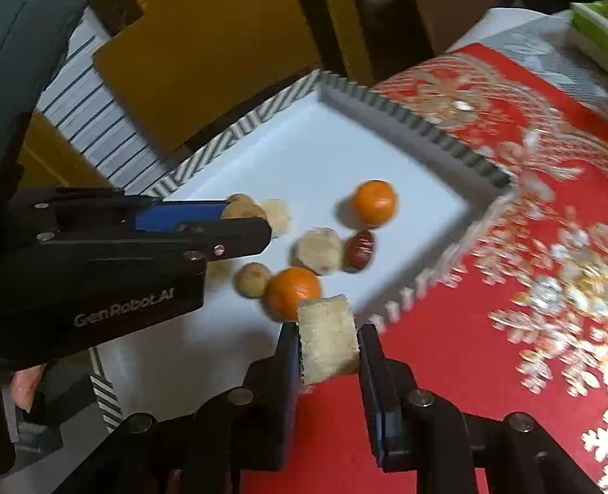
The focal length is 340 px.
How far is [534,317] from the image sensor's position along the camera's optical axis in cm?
17.1

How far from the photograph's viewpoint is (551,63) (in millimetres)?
273

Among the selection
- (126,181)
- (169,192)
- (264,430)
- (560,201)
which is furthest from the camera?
(126,181)

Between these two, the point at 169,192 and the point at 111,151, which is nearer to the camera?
the point at 169,192

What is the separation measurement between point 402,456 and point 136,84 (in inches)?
26.08

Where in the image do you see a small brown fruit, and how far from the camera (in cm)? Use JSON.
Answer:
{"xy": [252, 281], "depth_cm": 22.4}

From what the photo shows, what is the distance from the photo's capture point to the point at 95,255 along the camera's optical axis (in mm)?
84

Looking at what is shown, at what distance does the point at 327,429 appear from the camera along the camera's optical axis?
0.183 metres

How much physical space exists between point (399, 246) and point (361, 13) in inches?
28.22

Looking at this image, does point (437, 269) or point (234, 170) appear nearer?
point (437, 269)

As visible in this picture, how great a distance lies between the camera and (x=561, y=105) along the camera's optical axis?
23.6 cm

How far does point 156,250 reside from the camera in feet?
0.338

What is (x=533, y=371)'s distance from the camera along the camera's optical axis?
0.157m

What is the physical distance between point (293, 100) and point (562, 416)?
1.141 feet

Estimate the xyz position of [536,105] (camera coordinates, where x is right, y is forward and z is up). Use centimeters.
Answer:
(22.5, 24.5, 13.9)

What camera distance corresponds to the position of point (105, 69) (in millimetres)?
469

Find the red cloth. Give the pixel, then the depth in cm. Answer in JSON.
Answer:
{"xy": [575, 307], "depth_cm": 16.2}

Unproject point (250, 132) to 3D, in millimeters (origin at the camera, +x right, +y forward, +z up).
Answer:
(-53, 311, 112)

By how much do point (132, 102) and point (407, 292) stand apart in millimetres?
604
